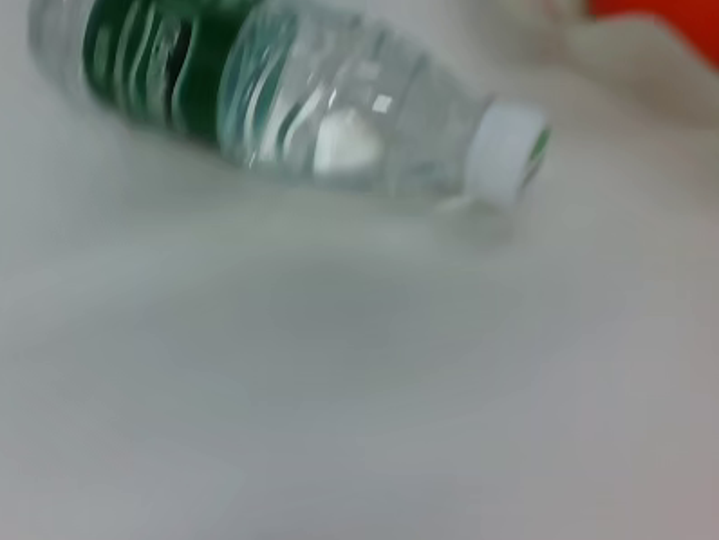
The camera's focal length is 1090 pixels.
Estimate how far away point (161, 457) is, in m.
0.308
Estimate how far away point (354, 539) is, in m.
0.289
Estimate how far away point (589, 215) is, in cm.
35.6
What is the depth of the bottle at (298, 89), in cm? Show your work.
Physical size ≈ 17.6 cm
Endpoints: (33, 4), (537, 166)
Size in the image = √((537 − 33)² + (166 − 4)²) = 529 px
Depth = focal length × physical size / size in the image = 1090 × 17.6 / 529 = 36.3 cm
